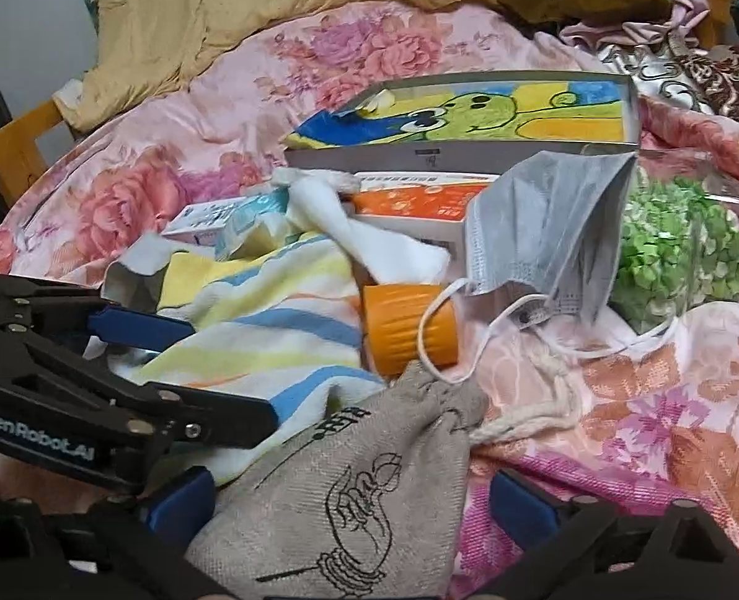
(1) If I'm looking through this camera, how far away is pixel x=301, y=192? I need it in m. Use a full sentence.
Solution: Pixel x=301, y=192 sits 0.255 m from the camera.
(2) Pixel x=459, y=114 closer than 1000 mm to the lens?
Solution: yep
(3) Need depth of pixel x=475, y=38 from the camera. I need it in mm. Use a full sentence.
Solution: Looking through the camera, pixel x=475, y=38 is about 671 mm away.
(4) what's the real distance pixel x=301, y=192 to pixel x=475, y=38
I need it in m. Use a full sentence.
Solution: In the real scene, pixel x=301, y=192 and pixel x=475, y=38 are separated by 0.605 m, point to point.
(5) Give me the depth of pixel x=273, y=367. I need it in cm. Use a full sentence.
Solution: Looking through the camera, pixel x=273, y=367 is about 17.5 cm away.
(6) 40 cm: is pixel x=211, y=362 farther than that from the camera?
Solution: nope
